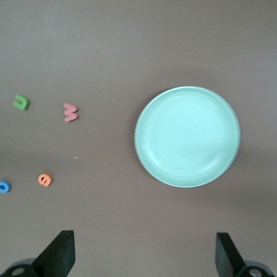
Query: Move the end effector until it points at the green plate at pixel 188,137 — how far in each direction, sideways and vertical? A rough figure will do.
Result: Move the gripper 64mm to the right and 49mm up.
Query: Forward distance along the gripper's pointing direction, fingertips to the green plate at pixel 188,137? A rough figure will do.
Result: About 322mm along the axis.
